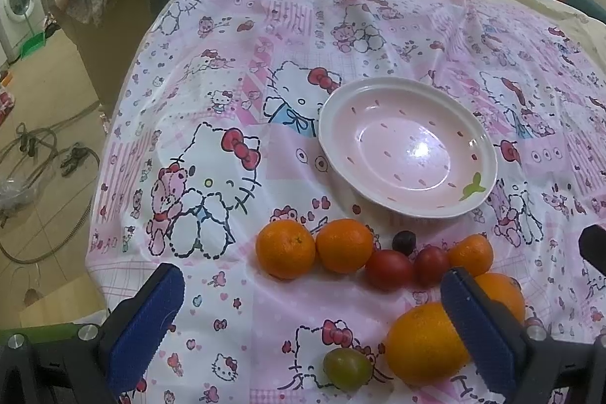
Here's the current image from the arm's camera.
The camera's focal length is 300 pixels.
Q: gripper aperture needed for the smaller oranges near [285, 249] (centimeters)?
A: around 4.3cm
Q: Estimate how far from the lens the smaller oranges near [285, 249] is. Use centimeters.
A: around 20.7cm
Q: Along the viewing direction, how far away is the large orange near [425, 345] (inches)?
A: around 6.4in
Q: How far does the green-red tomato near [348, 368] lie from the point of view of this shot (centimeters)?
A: around 16.6cm
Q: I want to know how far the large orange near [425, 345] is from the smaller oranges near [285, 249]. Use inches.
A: around 4.5in
